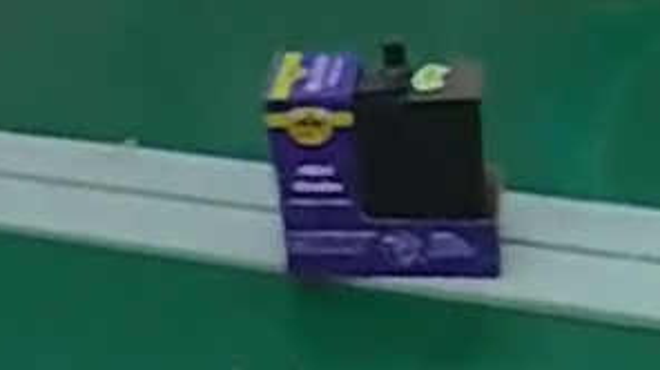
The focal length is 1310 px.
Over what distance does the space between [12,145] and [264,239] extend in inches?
6.42

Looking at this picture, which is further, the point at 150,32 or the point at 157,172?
the point at 150,32

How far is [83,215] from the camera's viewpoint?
2.397 feet

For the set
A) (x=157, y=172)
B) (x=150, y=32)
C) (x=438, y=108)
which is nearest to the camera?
(x=438, y=108)

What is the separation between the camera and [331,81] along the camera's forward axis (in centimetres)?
59.7

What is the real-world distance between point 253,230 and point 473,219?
0.157 m

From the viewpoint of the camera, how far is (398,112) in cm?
59.2

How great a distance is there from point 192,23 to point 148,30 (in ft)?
0.228

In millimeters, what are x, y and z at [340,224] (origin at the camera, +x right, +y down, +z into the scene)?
(5, 18, 610)

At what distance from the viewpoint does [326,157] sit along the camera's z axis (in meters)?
0.594

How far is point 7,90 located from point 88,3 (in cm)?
32.2

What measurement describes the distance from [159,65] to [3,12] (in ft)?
0.785

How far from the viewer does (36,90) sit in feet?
6.020

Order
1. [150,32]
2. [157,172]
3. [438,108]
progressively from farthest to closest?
[150,32] → [157,172] → [438,108]

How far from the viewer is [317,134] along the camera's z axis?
0.588 meters

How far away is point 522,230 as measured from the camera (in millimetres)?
645

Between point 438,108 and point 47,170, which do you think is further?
point 47,170

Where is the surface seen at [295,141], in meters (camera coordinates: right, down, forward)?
(-0.016, -0.020, 0.596)

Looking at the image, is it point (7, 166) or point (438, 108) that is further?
point (7, 166)

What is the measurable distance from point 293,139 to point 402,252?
7.6 centimetres

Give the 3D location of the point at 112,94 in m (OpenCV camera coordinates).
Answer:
(-0.307, -0.128, 1.864)

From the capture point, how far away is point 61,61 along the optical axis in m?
1.757

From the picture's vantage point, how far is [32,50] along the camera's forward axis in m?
1.719
